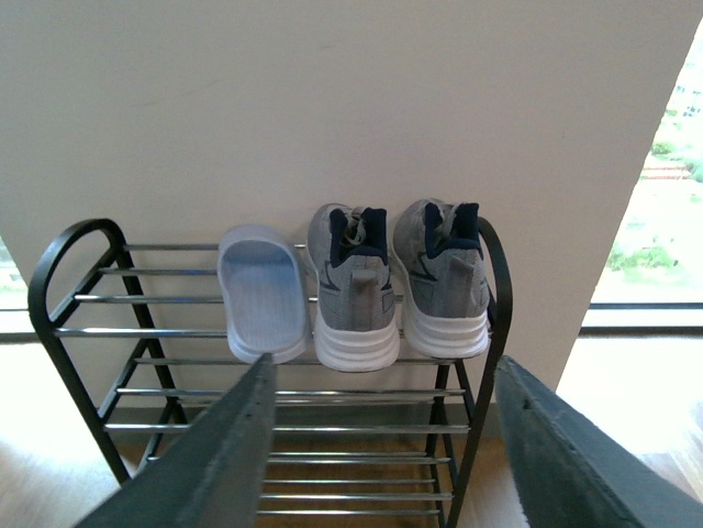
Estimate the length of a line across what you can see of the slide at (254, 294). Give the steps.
Physical span: about 8.9 cm
Edge pixels: (223, 300), (306, 287)
Span in the image = sqrt((306 - 223)^2 + (300 - 287)^2) = 84 px
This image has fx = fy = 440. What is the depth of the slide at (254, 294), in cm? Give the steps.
Depth = focal length * physical span / span in the image = 440 * 8.9 / 84 = 46.6 cm
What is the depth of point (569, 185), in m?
0.582
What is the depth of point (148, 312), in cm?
65.5
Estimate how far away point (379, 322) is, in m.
0.372
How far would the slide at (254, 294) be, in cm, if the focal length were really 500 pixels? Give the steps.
Depth = focal length * physical span / span in the image = 500 * 8.9 / 84 = 53.0 cm
